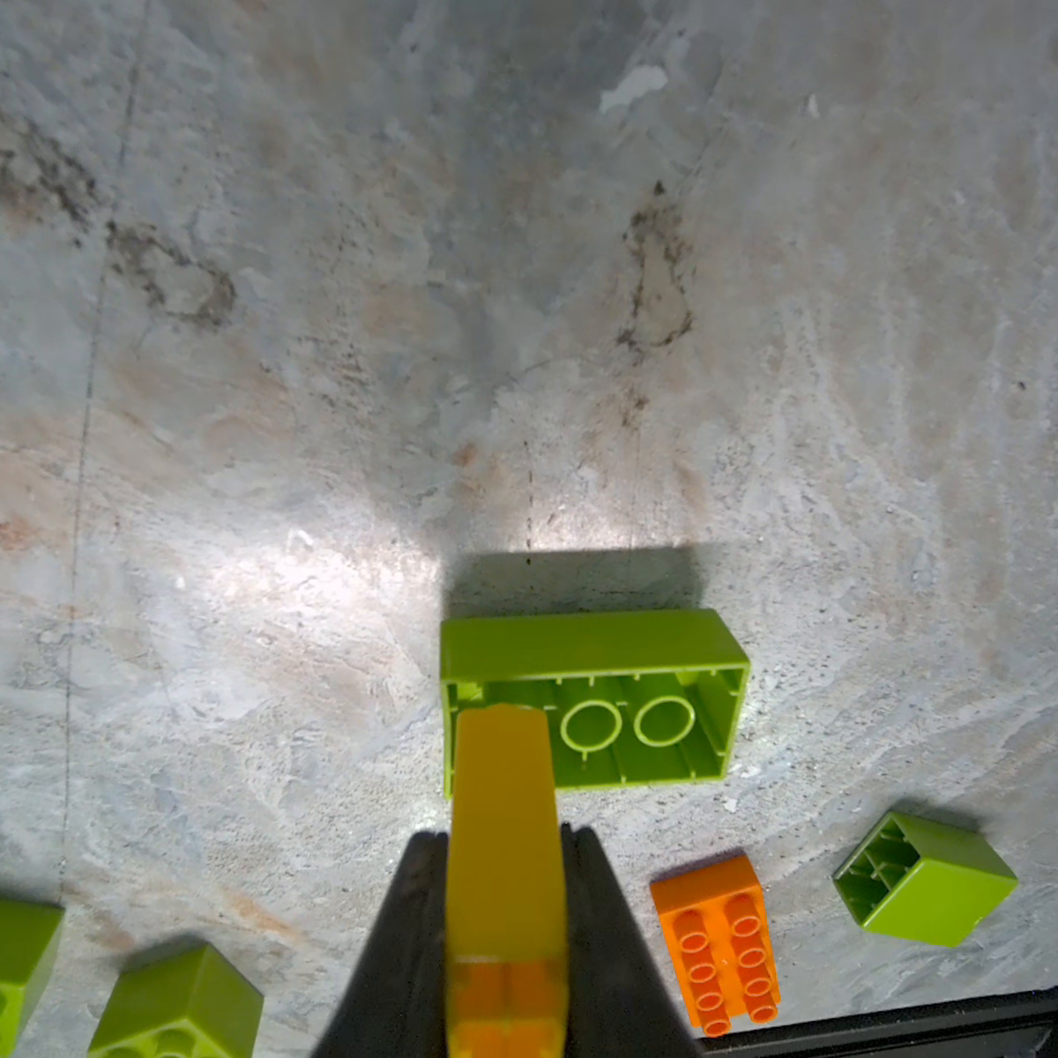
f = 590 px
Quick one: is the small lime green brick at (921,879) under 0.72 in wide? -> no
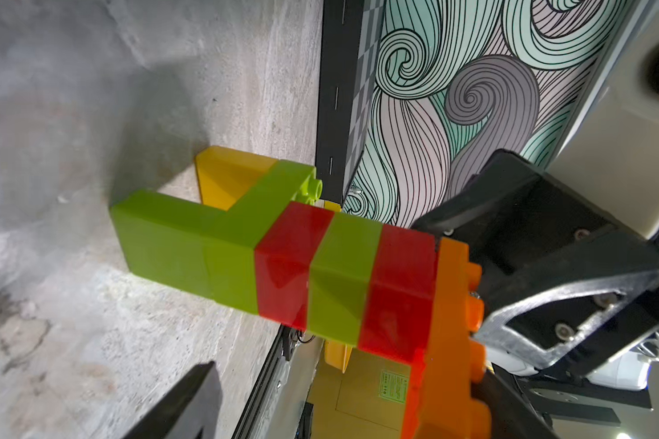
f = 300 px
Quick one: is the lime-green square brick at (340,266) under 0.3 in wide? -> no
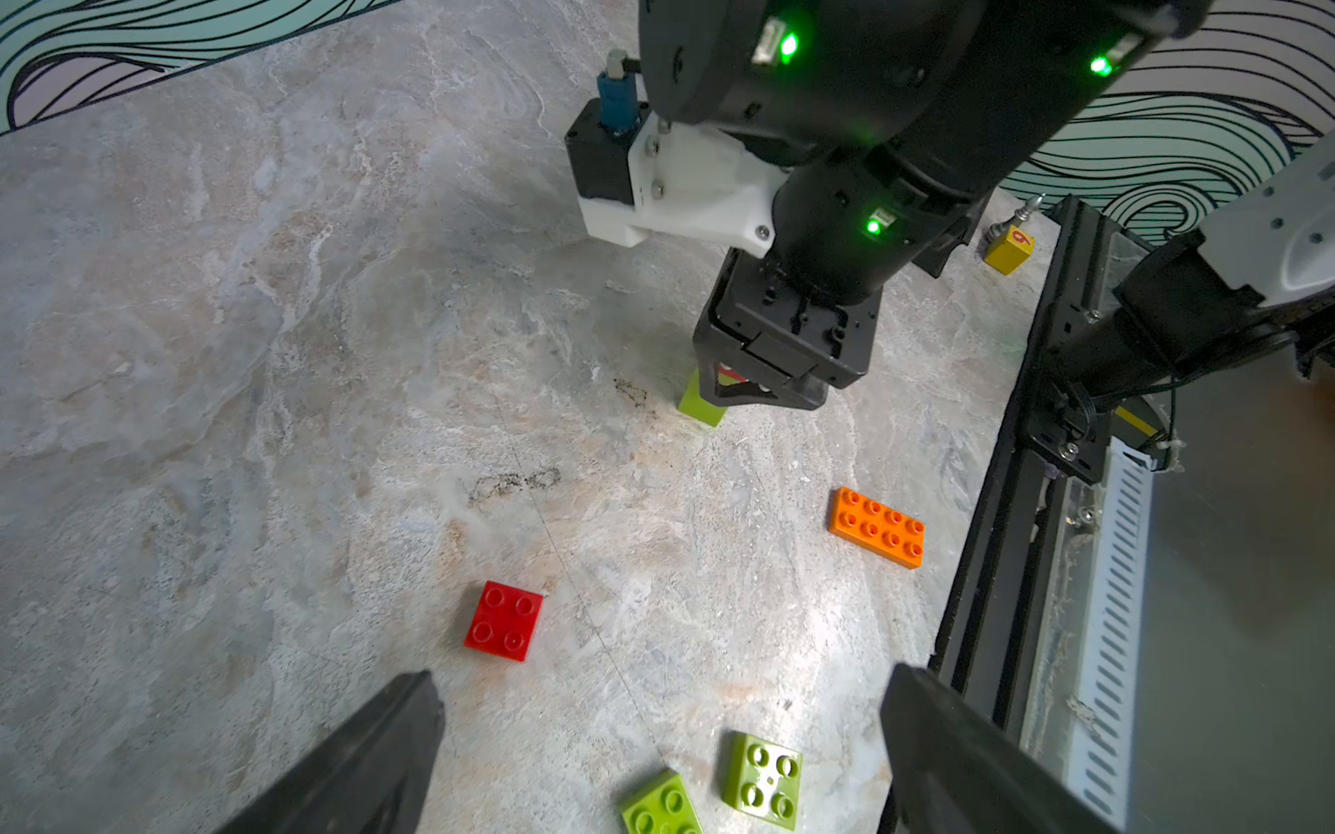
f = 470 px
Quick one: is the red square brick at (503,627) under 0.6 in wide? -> no
